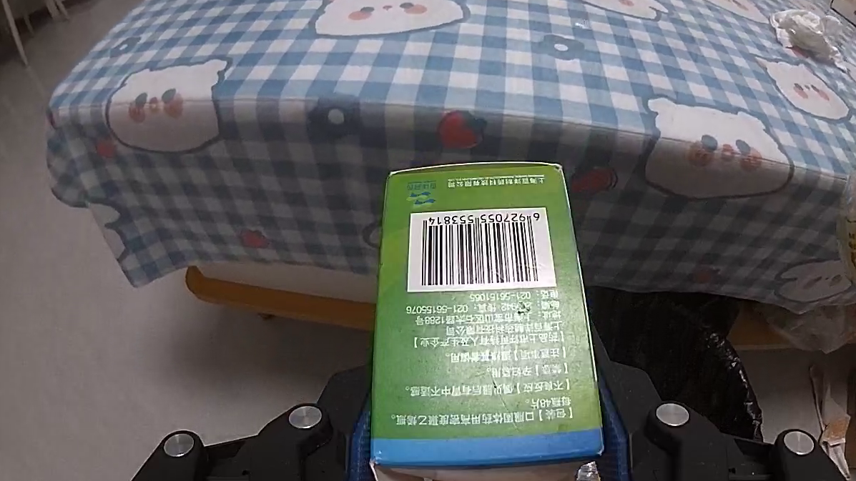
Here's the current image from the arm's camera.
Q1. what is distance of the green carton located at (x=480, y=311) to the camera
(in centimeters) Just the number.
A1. 9.2

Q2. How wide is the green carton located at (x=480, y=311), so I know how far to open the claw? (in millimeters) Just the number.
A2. 46

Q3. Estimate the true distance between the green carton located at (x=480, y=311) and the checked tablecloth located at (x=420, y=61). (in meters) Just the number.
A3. 0.183

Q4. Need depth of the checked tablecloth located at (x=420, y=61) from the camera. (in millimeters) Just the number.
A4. 233

